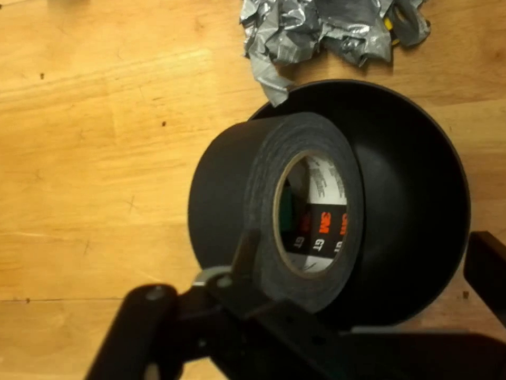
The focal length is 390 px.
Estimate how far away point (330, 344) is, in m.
0.08
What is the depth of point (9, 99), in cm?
39.6
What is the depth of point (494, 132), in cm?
29.6
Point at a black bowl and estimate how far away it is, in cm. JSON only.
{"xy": [416, 191], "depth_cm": 30.2}
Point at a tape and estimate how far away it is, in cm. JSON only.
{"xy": [276, 156], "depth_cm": 21.6}
